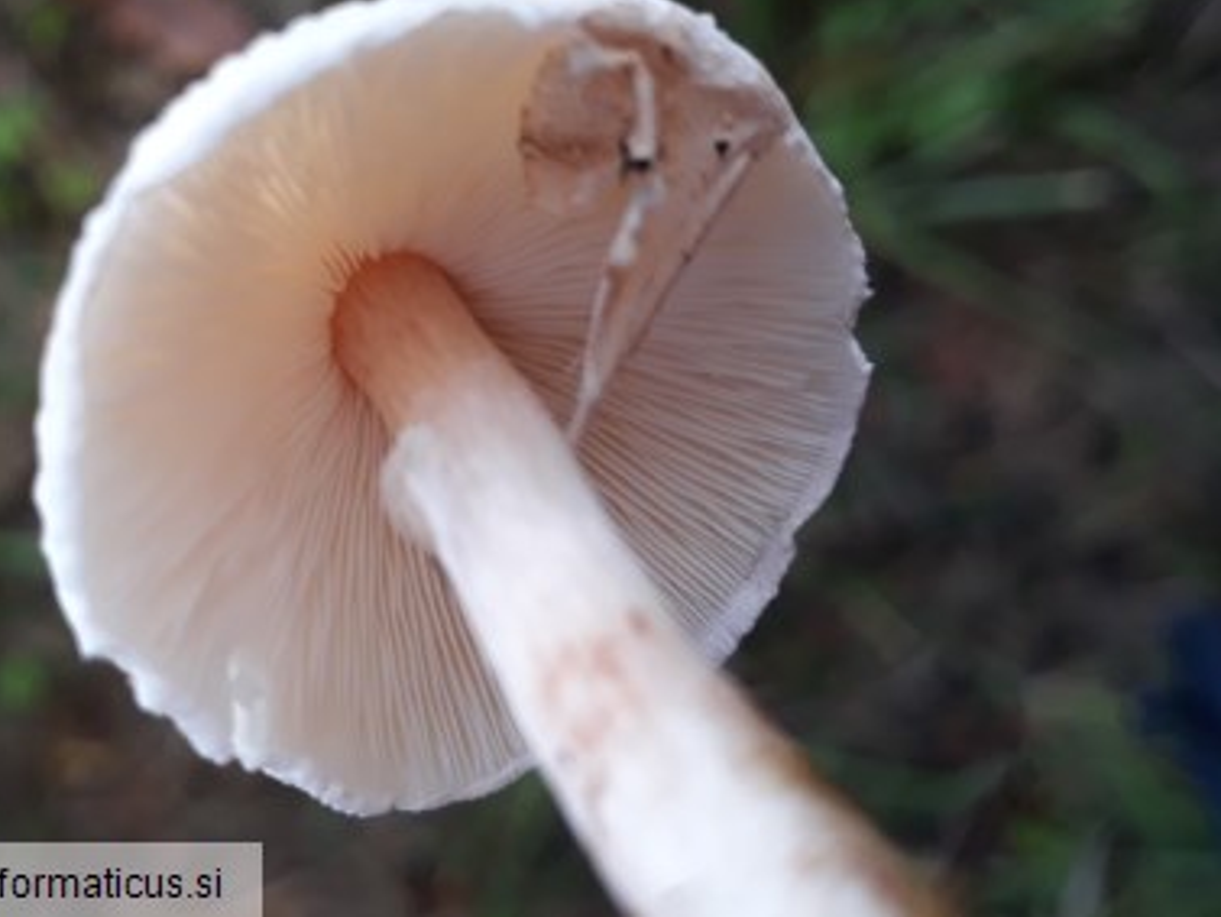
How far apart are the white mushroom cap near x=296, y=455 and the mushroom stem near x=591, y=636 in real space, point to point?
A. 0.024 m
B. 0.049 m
B. 0.049 m
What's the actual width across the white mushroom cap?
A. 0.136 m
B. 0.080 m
B. 0.080 m
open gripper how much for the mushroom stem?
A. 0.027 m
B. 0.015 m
B. 0.015 m
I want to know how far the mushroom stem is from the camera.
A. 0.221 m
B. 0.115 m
A. 0.221 m
